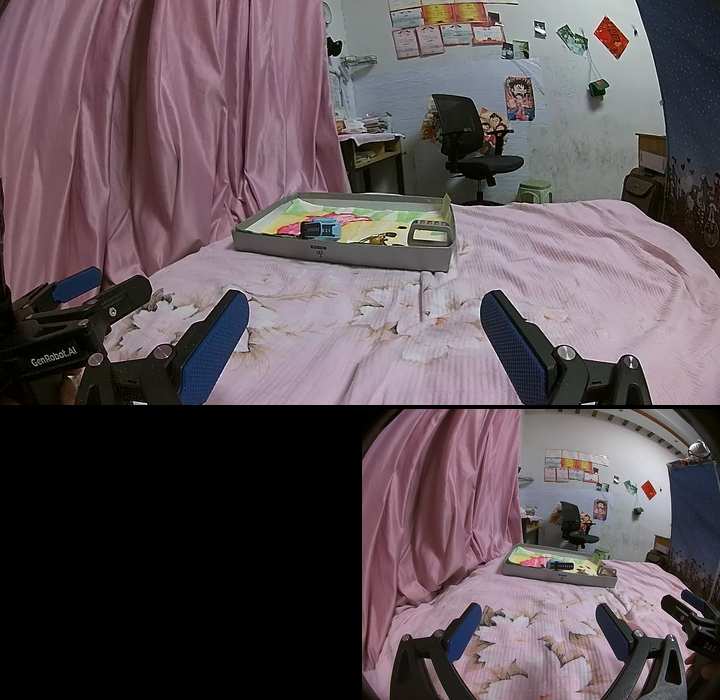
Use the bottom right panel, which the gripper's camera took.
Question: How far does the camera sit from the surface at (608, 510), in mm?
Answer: Approximately 2047 millimetres

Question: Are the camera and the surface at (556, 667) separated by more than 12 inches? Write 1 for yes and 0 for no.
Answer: 0

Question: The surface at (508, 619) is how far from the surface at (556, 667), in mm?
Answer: Approximately 101 millimetres

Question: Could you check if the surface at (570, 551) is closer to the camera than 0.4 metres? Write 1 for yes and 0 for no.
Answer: 0

